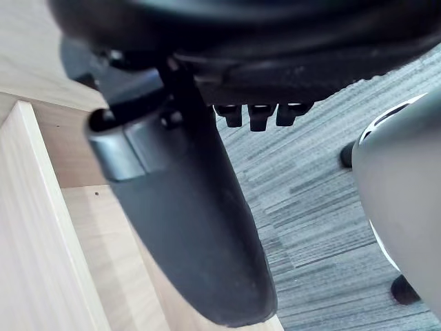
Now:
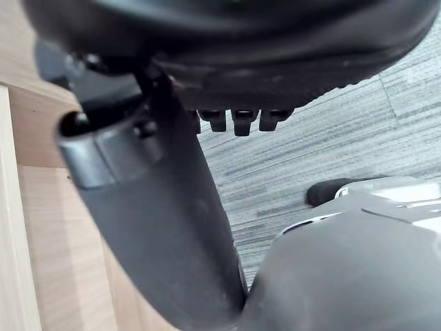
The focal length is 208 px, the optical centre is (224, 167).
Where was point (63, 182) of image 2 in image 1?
[92, 199]
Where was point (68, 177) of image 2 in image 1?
[96, 193]
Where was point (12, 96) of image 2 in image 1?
[36, 112]
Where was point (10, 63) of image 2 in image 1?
[29, 75]
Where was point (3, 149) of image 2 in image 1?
[38, 162]
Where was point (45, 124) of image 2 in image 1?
[69, 138]
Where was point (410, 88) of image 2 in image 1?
hidden
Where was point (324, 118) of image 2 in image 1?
hidden
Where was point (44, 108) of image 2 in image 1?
[67, 120]
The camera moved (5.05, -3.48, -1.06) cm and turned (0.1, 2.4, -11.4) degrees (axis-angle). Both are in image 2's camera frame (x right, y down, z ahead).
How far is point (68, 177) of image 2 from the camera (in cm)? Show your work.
Match in image 1: (96, 193)
Lens distortion: small
Corrected for the turn = (96, 193) rotated by (-0.1, -2.4, 11.4) degrees = (81, 167)
Parallax in x = 81 - 68 = 13 px
Pixels from centre = 81 - 224 = -143 px
Depth = (focal length * move right - pixels from centre * move ahead) / parallax = (208 * 5.05 - (-143) * (-1.06)) / 13 = (1050.4 - 151.58) / 13 = 898.82 / 13 = 69.1 cm
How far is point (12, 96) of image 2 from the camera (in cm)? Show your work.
Match in image 1: (36, 112)
Lens distortion: small
Corrected for the turn = (36, 112) rotated by (-0.1, -2.4, 11.4) degrees = (35, 72)
Parallax in y = 72 - 96 = -24 px
Pixels from centre = 72 - 167 = -95 px
Depth = (focal length * move down - pixels from centre * move ahead) / parallax = (208 * (-3.48) - (-95) * (-1.06)) / (-24) = (-723.84 - 100.7) / (-24) = -824.54 / (-24) = 34.4 cm
